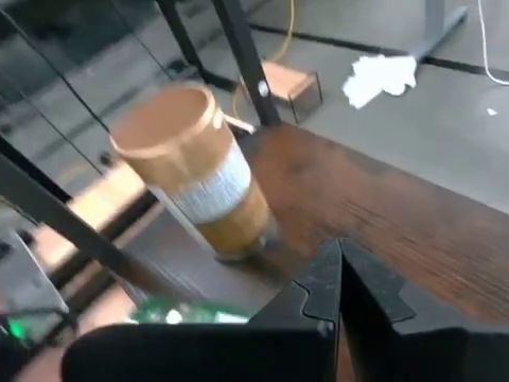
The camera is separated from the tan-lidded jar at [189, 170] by 18 centimetres.
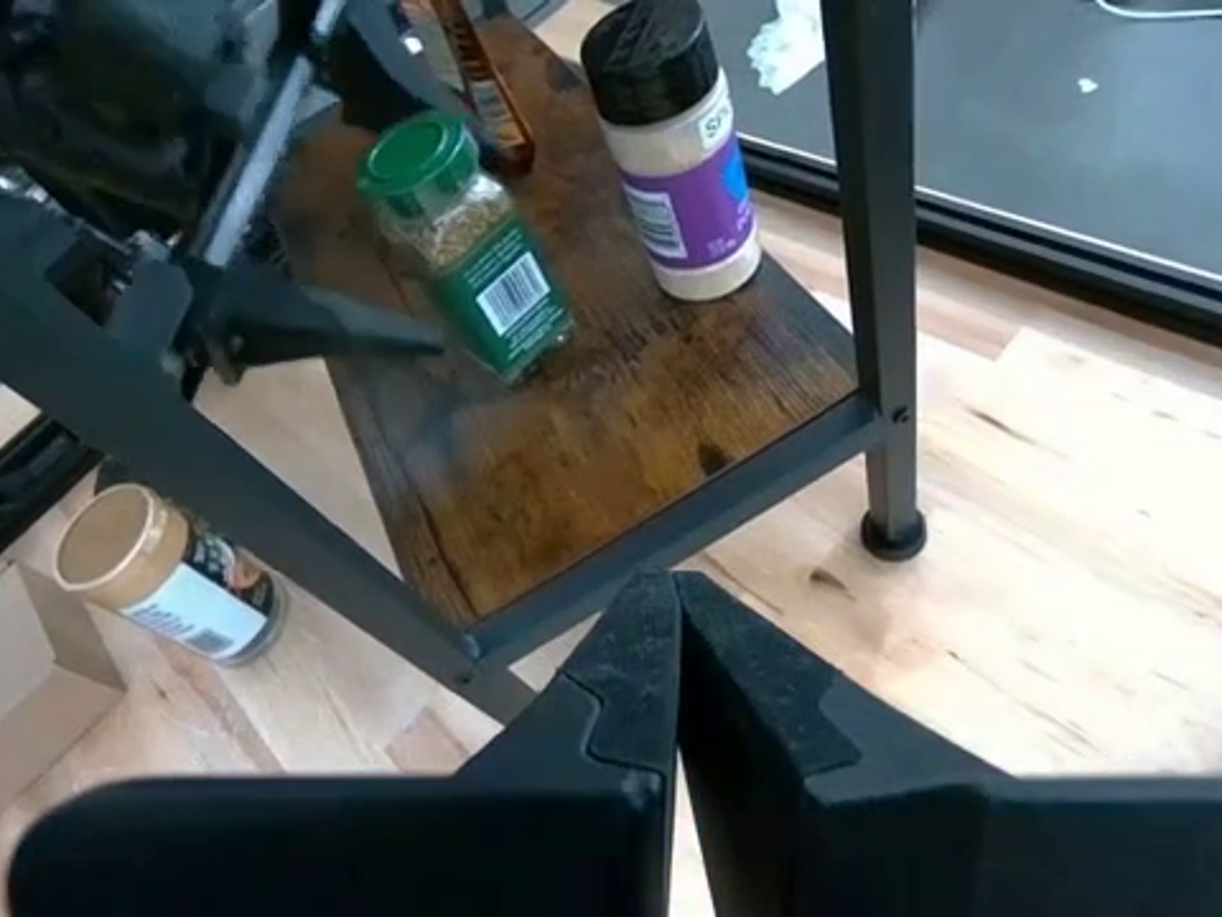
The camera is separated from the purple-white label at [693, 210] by 32 centimetres.
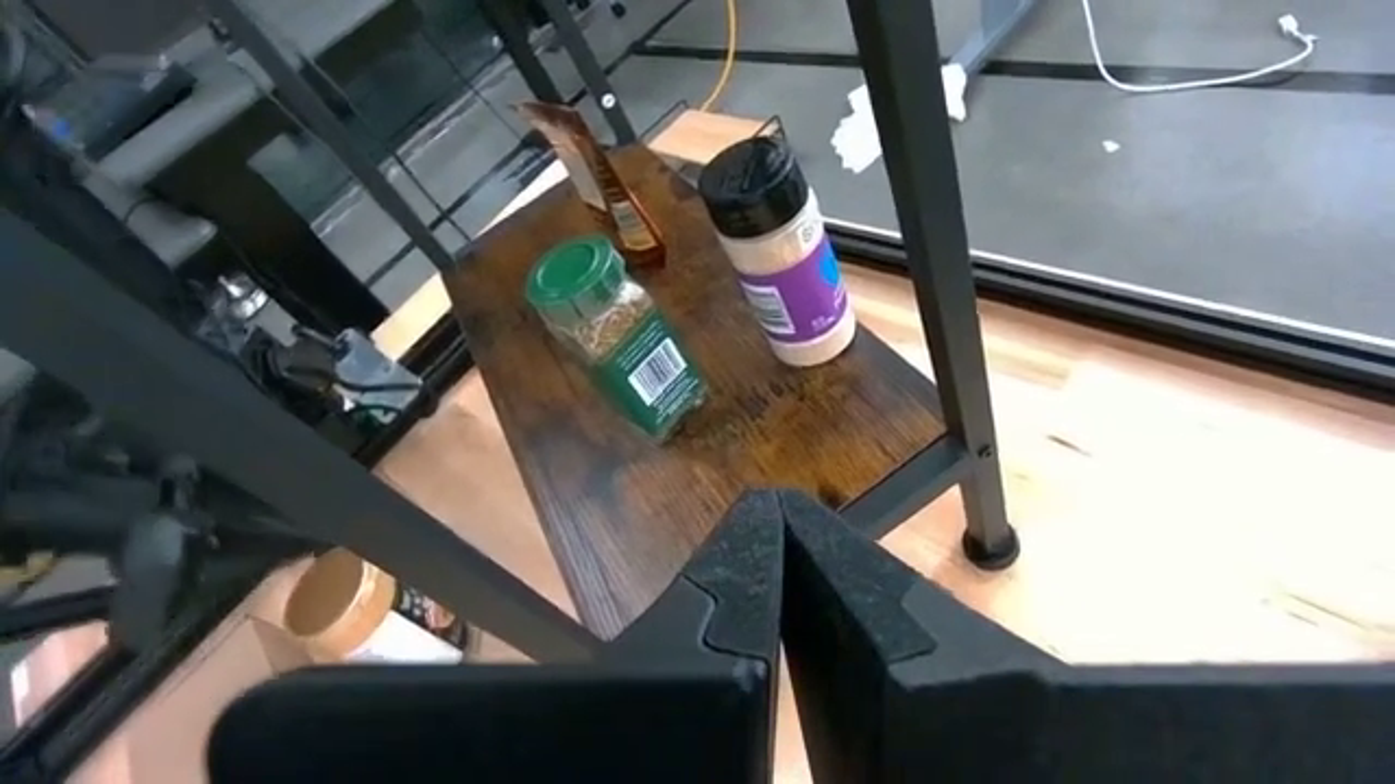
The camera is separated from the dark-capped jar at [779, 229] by 31 centimetres.
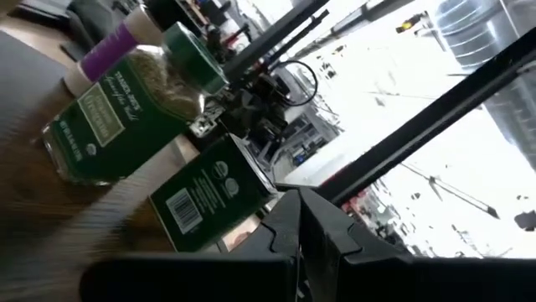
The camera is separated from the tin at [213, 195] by 19 centimetres.
